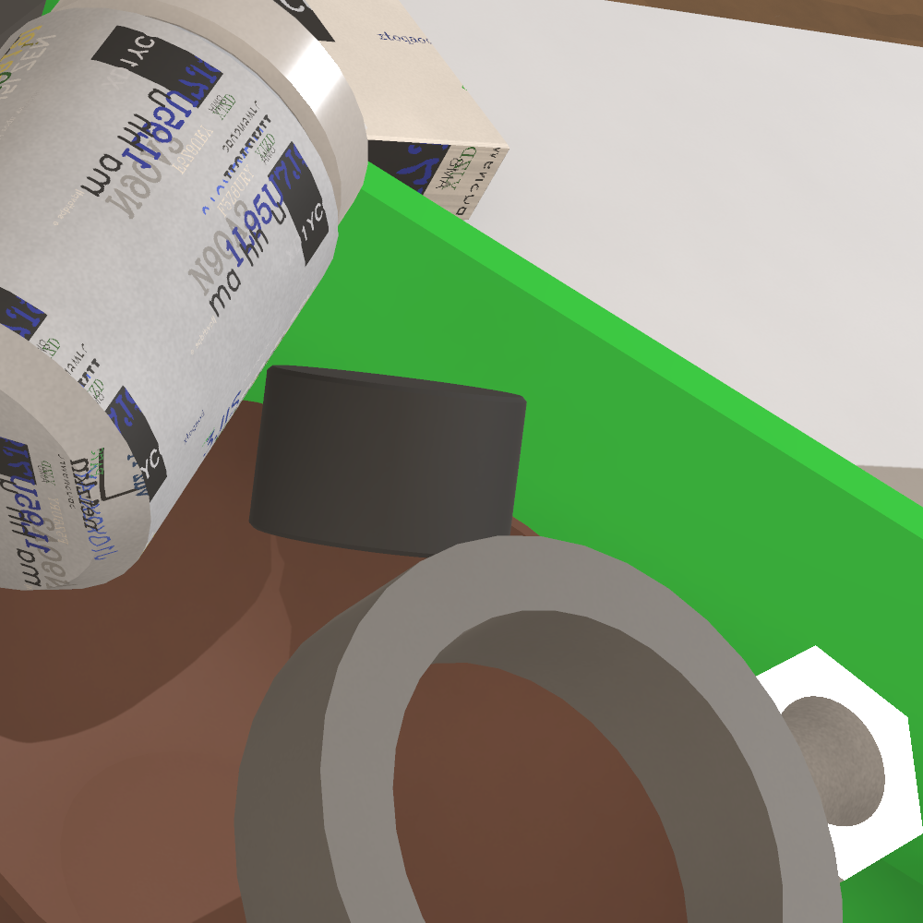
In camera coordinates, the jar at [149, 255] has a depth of 18.6 inches.
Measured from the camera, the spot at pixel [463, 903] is 22.4 inches away.
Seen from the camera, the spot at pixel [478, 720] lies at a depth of 23.3 inches.
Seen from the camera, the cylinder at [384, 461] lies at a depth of 21.3 inches.
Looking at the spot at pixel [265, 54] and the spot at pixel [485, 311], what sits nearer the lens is the spot at pixel [265, 54].
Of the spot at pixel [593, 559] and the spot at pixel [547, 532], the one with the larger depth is the spot at pixel [547, 532].
